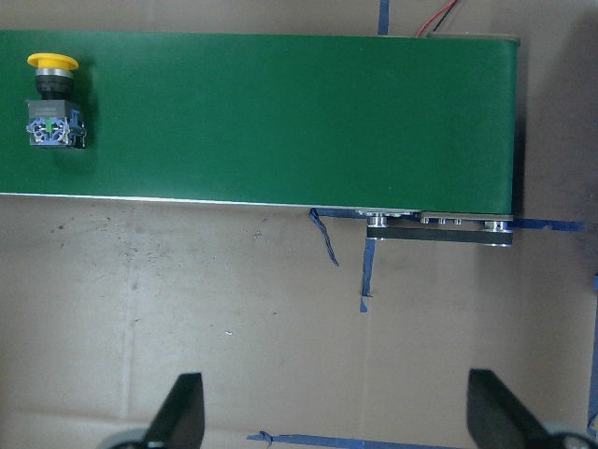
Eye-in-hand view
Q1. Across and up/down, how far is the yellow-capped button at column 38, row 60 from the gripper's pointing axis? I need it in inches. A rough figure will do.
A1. Go 9 in left and 7 in up.

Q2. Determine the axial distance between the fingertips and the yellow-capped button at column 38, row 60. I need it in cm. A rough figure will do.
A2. Around 23 cm to go.

